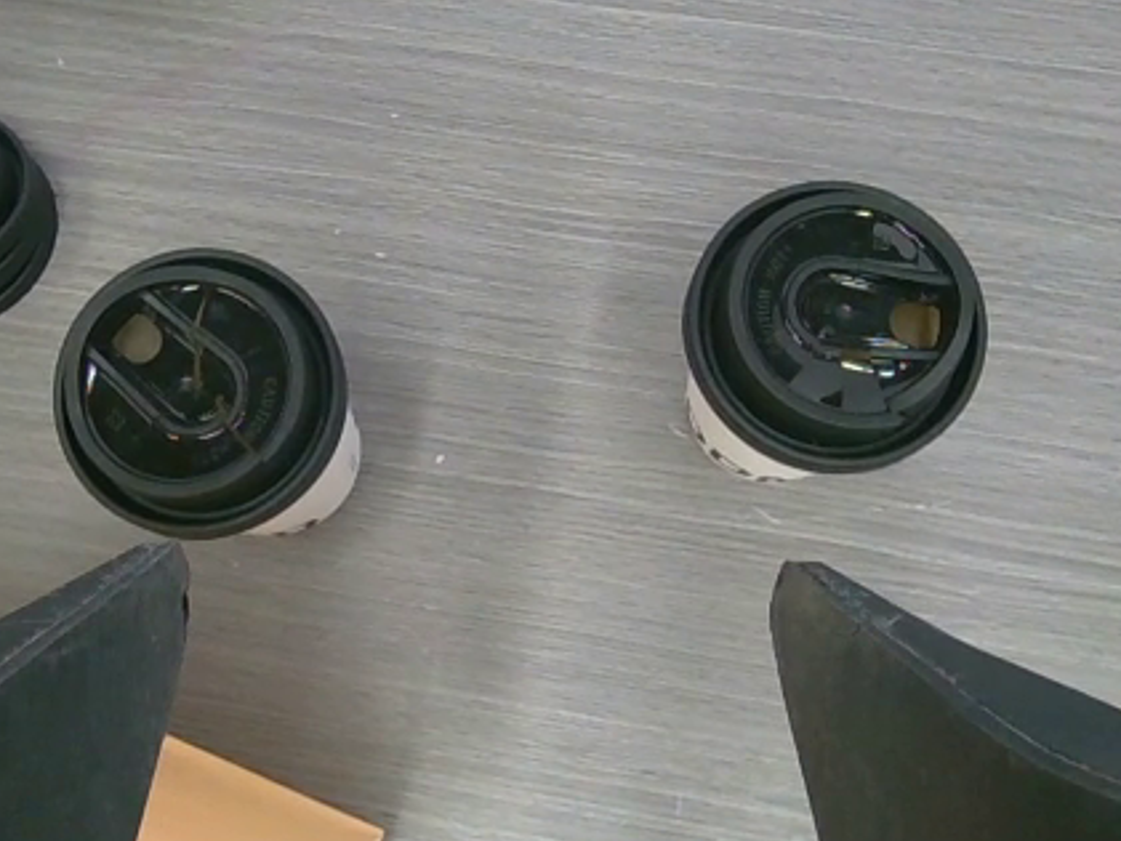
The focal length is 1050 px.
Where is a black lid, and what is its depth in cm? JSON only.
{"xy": [837, 315], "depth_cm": 29.9}
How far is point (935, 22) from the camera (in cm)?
44.6
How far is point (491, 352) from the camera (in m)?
0.428
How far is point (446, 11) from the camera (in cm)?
45.9
